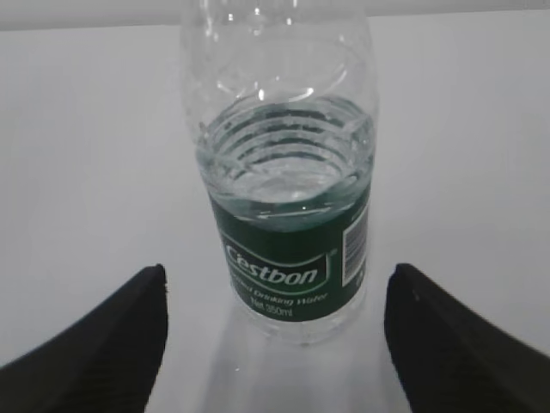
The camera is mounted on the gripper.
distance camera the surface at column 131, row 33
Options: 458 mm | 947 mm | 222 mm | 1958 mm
458 mm
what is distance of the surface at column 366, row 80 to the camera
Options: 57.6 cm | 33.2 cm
33.2 cm
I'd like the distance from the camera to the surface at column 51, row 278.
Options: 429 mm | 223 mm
223 mm
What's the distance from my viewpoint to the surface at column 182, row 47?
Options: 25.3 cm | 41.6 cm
41.6 cm
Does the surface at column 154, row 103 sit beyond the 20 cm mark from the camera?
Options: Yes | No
Yes
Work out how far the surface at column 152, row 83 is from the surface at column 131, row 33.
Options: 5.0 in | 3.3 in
5.0 in
